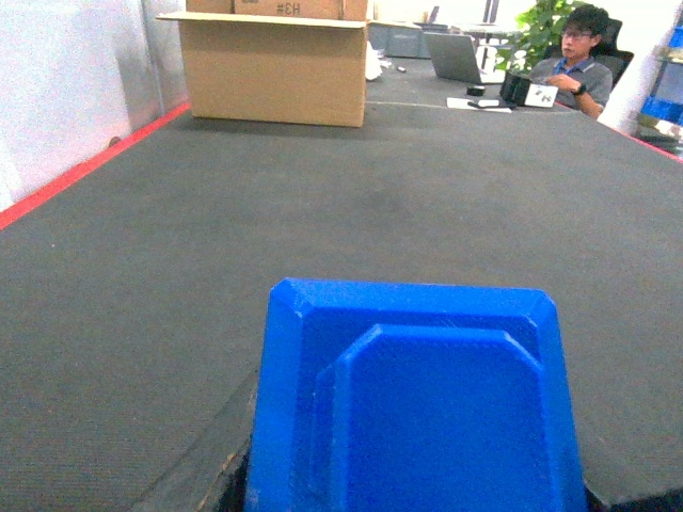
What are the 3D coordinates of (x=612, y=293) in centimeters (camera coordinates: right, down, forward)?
(31.8, 3.3, 52.6)

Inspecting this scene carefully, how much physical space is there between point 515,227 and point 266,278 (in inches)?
15.84

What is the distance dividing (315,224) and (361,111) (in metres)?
0.604

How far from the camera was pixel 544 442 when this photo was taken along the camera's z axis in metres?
0.062

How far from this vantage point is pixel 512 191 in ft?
2.693

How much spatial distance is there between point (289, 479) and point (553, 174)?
0.988m

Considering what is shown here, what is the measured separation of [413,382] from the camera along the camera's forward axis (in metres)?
0.062

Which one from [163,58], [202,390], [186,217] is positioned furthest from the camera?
[163,58]

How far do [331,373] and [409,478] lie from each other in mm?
19

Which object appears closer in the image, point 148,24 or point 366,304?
point 366,304

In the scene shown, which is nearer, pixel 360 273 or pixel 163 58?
pixel 360 273

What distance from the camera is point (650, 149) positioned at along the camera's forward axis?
44.40 inches

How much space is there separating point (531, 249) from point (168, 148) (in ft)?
2.495

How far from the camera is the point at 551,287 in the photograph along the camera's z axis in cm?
53.1

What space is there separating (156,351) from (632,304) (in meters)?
0.527

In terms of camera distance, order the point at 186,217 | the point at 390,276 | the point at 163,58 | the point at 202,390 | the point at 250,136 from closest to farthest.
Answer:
the point at 202,390
the point at 390,276
the point at 186,217
the point at 250,136
the point at 163,58

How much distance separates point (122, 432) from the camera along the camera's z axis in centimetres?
32.9

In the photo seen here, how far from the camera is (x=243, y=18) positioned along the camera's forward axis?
0.982 metres

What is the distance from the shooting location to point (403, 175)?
857 mm

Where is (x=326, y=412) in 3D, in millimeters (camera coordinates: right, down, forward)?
(-4, 21, 62)

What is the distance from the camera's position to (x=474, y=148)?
1.054m

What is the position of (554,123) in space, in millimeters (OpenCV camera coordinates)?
(628, -449, 1338)
